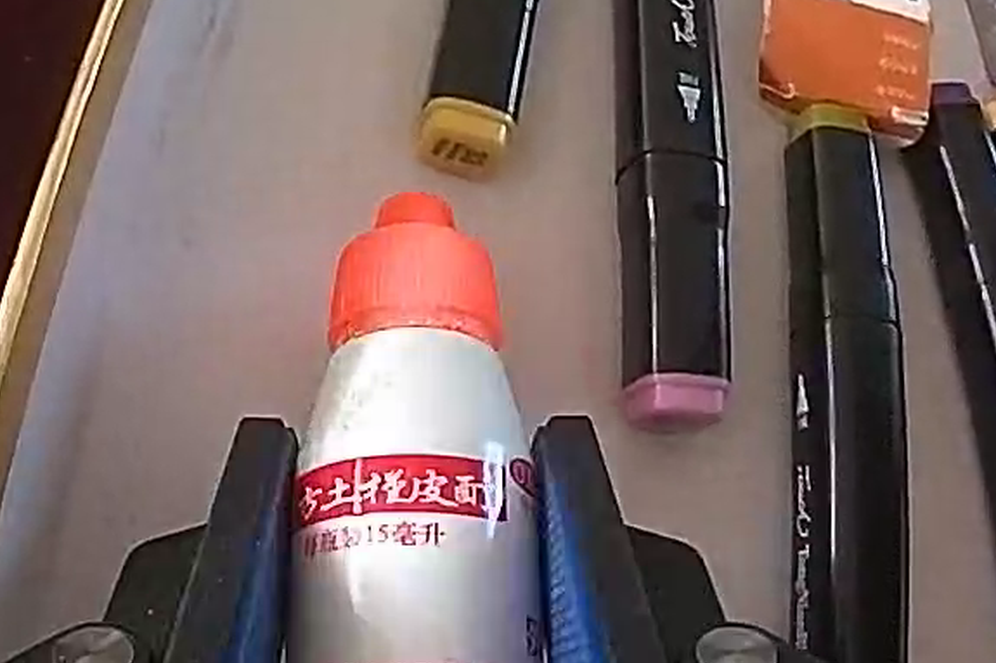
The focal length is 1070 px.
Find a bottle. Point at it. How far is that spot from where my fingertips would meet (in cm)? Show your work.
Where the fingertips would meet: at (399, 468), depth ≈ 13.1 cm
Bottle: at (413, 613), depth ≈ 9.7 cm
Forward = object depth - fingertip depth = 9.7 - 13.1 = -3.4 cm
Right of the fingertips ≈ 0.1 cm
Down from the fingertips ≈ 0.6 cm
Straight-line distance = sqrt(forward^2 + right^2 + down^2) = sqrt((-3.4)^2 + 0.1^2 + 0.6^2) = 3.5 cm
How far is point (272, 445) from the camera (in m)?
0.109
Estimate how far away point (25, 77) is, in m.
0.146
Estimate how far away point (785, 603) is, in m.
0.131
